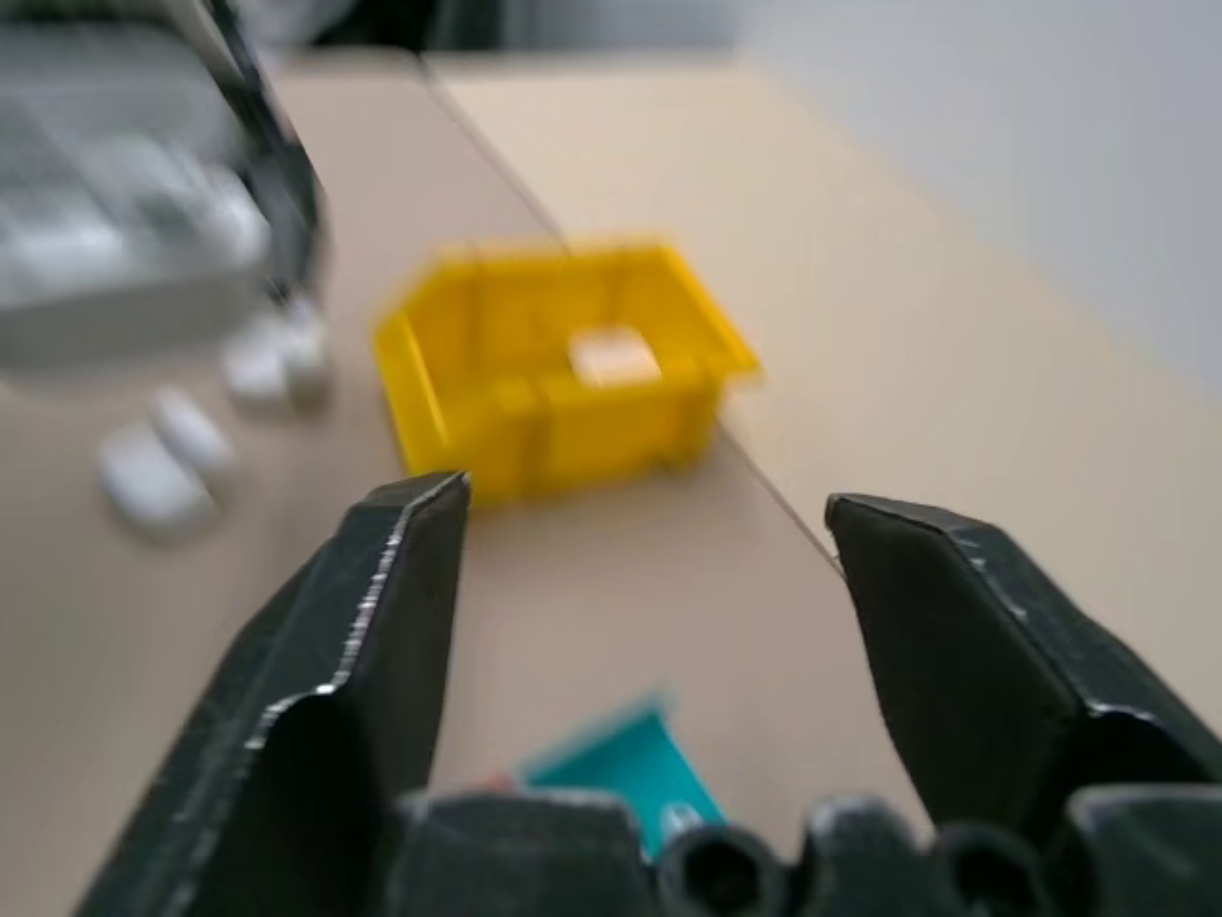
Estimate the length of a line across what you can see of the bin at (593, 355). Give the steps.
Real size: about 18.1 cm
Edge pixels: (388, 397), (733, 327)
Apparent size = sqrt((733 - 388)^2 + (397 - 327)^2) = 352 px
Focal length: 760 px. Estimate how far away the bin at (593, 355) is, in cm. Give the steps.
Depth = focal length * real size / apparent size = 760 * 18.1 / 352 = 39.1 cm
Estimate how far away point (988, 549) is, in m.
0.071
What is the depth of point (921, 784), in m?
0.075
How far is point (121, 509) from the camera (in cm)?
34.0
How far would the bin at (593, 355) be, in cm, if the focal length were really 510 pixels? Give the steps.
Depth = focal length * real size / apparent size = 510 * 18.1 / 352 = 26.2 cm
